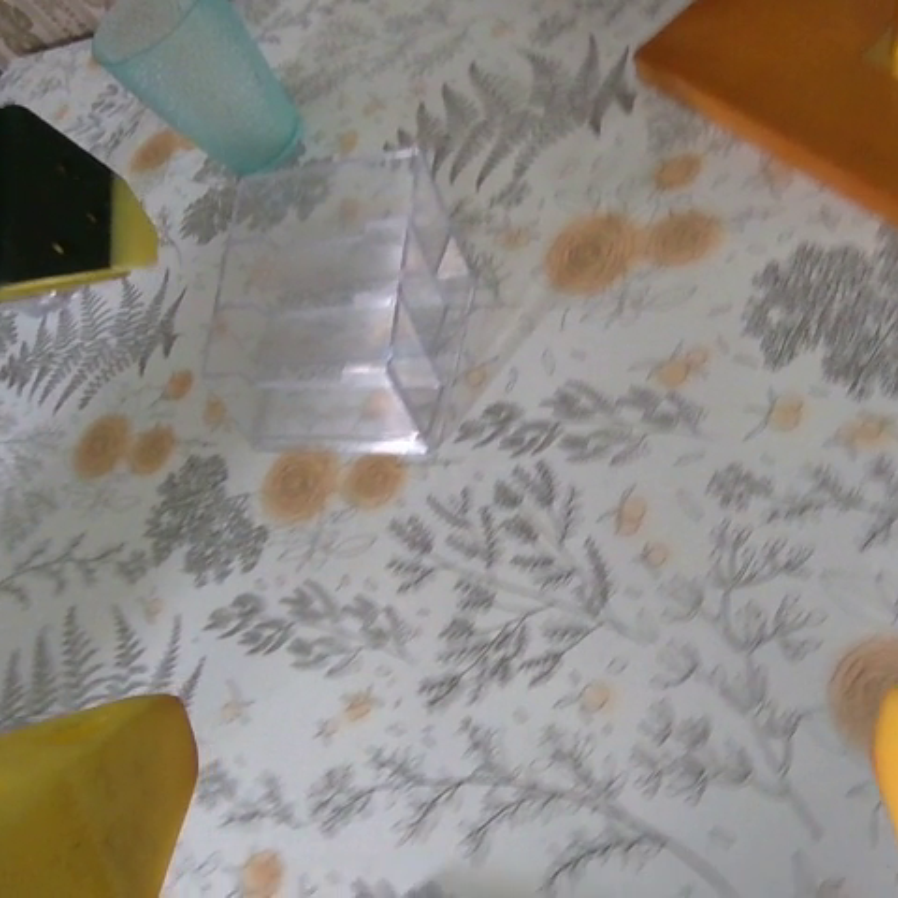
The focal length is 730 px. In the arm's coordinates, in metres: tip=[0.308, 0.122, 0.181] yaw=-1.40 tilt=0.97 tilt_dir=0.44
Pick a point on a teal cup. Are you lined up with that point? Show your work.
Teal cup: at (202, 75)
Going straight down, the gripper lands at: (721, 785)
Error right in the image ≈ -0.213 m
Error up in the image ≈ 0.348 m
Image right, in the arm's axes = (cos(yaw), sin(yaw)) = (cos(-1.40), sin(-1.40)) = (0.170, -0.985)
Image up, in the arm's axes = (-sin(yaw), cos(yaw)) = (0.985, 0.170)
Move = error right × image right + error up × image up = -0.213 × (0.170, -0.985) + 0.348 × (0.985, 0.170) = (0.307, 0.269) m
Target = tip + move = (0.308, 0.122) + (0.307, 0.269) = (0.615, 0.391) m
Length of the move = √(0.307² + 0.269²) = 0.408 m
Lined up (within 0.02 m)? 0.408 ≥ 0.02, so no
